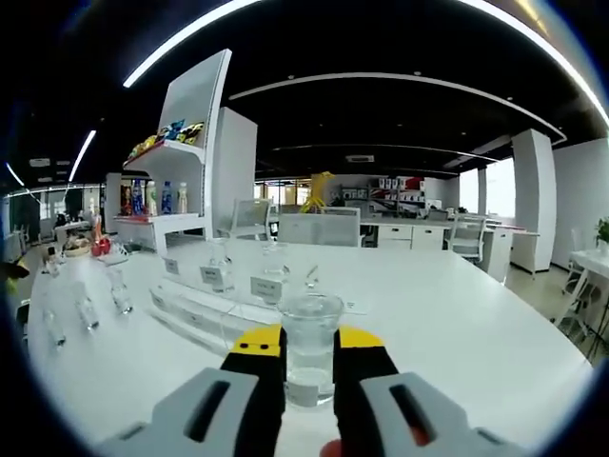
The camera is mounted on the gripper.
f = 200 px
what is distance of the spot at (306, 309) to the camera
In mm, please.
106 millimetres
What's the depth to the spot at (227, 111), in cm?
266.0 centimetres
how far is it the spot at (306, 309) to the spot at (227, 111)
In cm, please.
350.9 centimetres
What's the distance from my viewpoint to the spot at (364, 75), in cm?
200.2 centimetres
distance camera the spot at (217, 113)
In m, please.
0.994 metres
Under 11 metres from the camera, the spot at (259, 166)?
Yes
